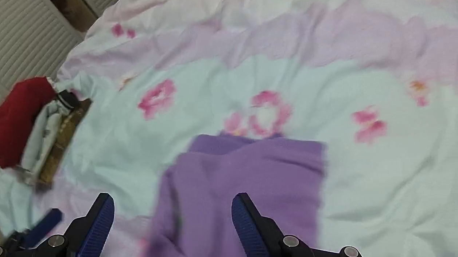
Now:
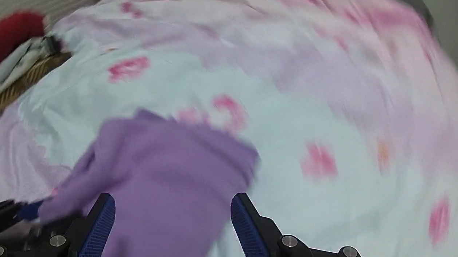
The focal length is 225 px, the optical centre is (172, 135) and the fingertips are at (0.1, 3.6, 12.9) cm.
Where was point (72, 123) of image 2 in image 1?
[129, 173]
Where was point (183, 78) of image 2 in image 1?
[214, 87]
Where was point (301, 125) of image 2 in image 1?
[339, 93]
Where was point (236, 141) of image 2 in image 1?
[300, 140]
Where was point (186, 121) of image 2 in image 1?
[236, 131]
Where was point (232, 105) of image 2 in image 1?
[271, 98]
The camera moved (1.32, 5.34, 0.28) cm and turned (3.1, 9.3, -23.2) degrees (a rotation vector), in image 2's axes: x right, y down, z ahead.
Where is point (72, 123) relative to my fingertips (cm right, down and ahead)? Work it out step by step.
In image 1: (129, 173)
Lens distortion: small
Corrected for the turn = (129, 173) rotated by (-3.1, -9.3, 23.2) degrees = (75, 159)
Parallax in y = 159 - 123 = 36 px
Pixels from centre = 159 - 135 = 24 px
Depth = (focal length * move down - pixels from centre * move ahead) / parallax = (225 * 5.34 - 24 * 0.28) / 36 = (1201.5 - 6.72) / 36 = 1194.78 / 36 = 33.2 cm
Right of the camera ≈ -15.9 cm
Down from the camera ≈ -1.8 cm
Offset = (right, down, depth) - fingertips = (-15.9, -1.8, 33.2) - (0.1, 3.6, 12.9) = (-16.0, -5.4, 20.3) cm
Would the fingertips close on that exact spot? no
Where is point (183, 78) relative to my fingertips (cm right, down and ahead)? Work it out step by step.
In image 1: (214, 87)
Lens distortion: small
Corrected for the turn = (214, 87) rotated by (-3.1, -9.3, 23.2) degrees = (190, 113)
Parallax in y = 113 - 78 = 35 px
Pixels from centre = 113 - 135 = -22 px
Depth = (focal length * move down - pixels from centre * move ahead) / parallax = (225 * 5.34 - (-22) * 0.28) / 35 = (1201.5 - (-6.16)) / 35 = 1207.66 / 35 = 34.5 cm
Right of the camera ≈ 1.8 cm
Down from the camera ≈ -9.1 cm
Offset = (right, down, depth) - fingertips = (1.8, -9.1, 34.5) - (0.1, 3.6, 12.9) = (1.7, -12.7, 21.6) cm
Would the fingertips close on that exact spot? no
